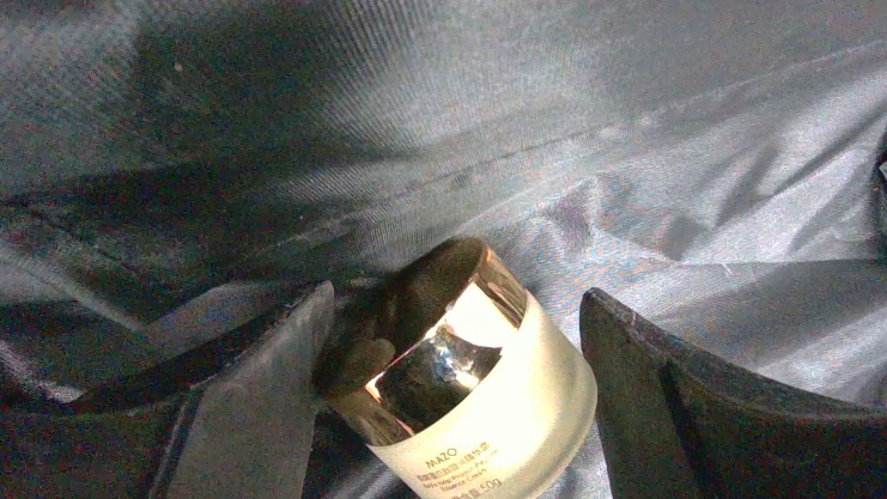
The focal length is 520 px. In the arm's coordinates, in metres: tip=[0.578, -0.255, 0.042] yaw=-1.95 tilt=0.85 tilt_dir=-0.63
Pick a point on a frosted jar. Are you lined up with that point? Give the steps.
Frosted jar: at (468, 407)
Going straight down, the gripper lands at: (456, 297)
Gap right in the picture ≈ -0.010 m (measured in the arm's xy plane; from this camera angle, the point appears right of the landing spot)
Gap up in the picture ≈ -0.014 m
Picture right, in the arm's axes = (cos(yaw), sin(yaw)) = (cos(-1.95), sin(-1.95)) = (-0.370, -0.929)
Picture up, in the arm's axes = (-sin(yaw), cos(yaw)) = (0.929, -0.370)
Move = gap right × picture right + gap up × picture up = -0.010 × (-0.370, -0.929) + (-0.014) × (0.929, -0.370) = (-0.009, 0.014) m
Target = tip + move = (0.578, -0.255) + (-0.009, 0.014) = (0.569, -0.241) m
Length of the move = √((-0.009)² + 0.014²) = 0.017 m
Lined up (within 0.02 m)? 0.017 < 0.02, so yes
